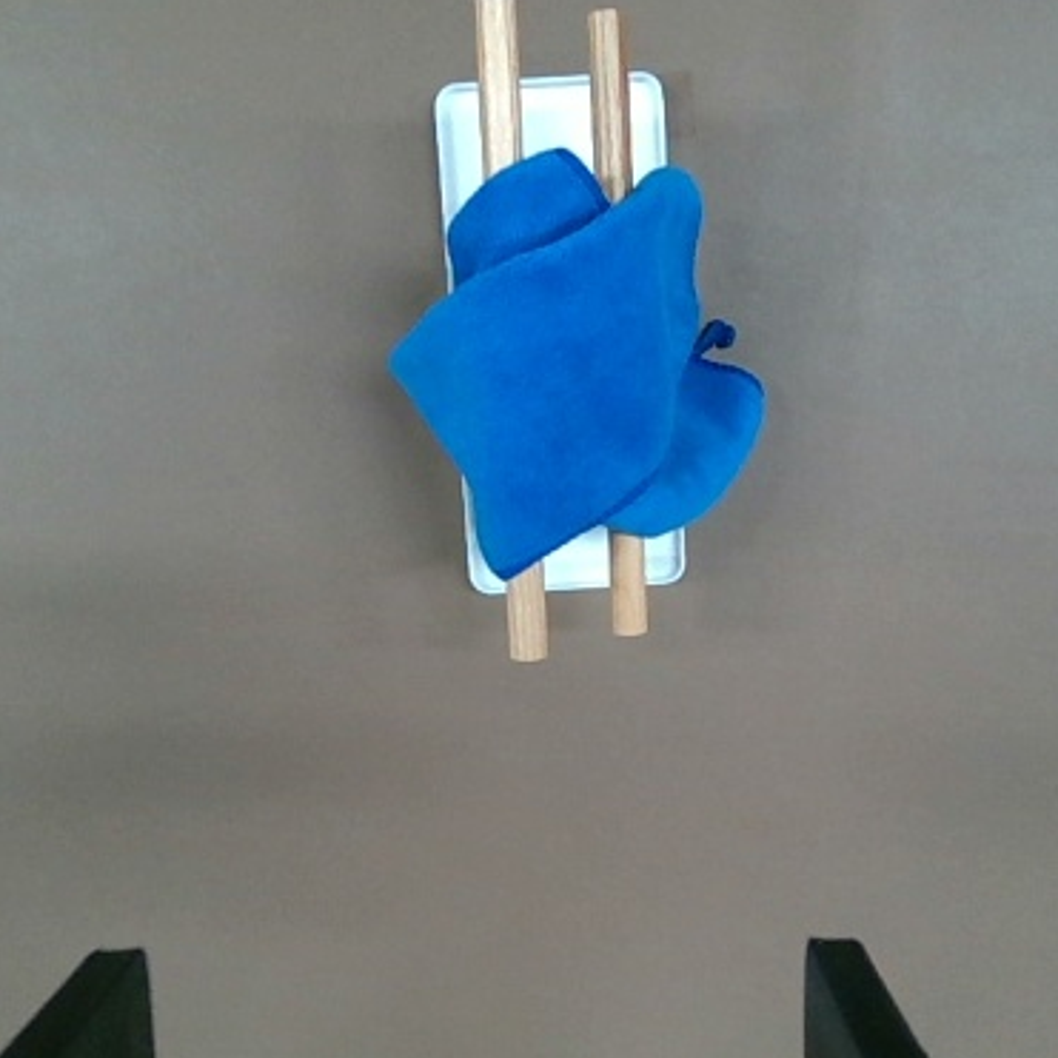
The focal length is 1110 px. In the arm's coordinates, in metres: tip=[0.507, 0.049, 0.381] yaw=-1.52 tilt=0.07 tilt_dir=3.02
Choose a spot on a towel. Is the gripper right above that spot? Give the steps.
Towel: pixel (560, 375)
Spot straight below the gripper: (535, 601)
Gap right in the image ≈ 0.011 m
Gap up in the image ≈ 0.085 m
Image right, in the arm's axes = (cos(yaw), sin(yaw)) = (cos(-1.52), sin(-1.52)) = (0.051, -0.999)
Image up, in the arm's axes = (-sin(yaw), cos(yaw)) = (0.999, 0.051)
Move = gap right · image right + gap up · image up = 0.011 · (0.051, -0.999) + 0.085 · (0.999, 0.051) = (0.085, -0.007) m
Goal = tip + move = (0.507, 0.049) + (0.085, -0.007) = (0.592, 0.042) m
Length of the move = √(0.085² + (-0.007)²) = 0.085 m
Lined up (within 0.02 m)? 0.085 ≥ 0.02, so no
